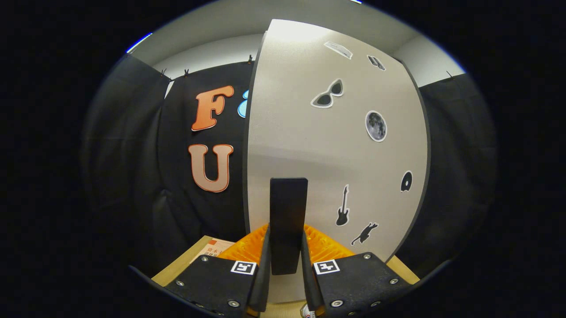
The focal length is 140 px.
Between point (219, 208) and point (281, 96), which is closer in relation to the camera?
point (281, 96)

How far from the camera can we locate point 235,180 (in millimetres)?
688

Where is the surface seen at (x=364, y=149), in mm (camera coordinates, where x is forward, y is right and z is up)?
(174, 105, 24)

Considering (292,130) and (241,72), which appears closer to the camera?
(292,130)

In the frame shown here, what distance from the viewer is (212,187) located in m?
0.694

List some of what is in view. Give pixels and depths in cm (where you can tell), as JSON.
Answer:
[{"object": "light wooden tabletop", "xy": [183, 265]}, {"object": "upright black bar handle", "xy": [288, 221], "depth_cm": 13.0}]

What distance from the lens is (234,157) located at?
2.227 ft

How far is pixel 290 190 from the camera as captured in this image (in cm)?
13.0

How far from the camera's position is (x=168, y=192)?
0.671 metres

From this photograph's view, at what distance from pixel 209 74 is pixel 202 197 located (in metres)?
0.909

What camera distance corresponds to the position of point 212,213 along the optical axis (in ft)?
2.333

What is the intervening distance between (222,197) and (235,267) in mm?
718

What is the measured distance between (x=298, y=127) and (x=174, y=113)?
0.956m

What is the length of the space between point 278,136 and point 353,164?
103 millimetres

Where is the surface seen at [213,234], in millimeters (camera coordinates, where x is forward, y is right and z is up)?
(719, -452, -500)

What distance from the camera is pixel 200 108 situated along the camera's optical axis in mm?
679

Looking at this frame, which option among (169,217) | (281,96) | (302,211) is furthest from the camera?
(169,217)

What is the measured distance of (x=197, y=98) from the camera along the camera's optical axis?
0.680m
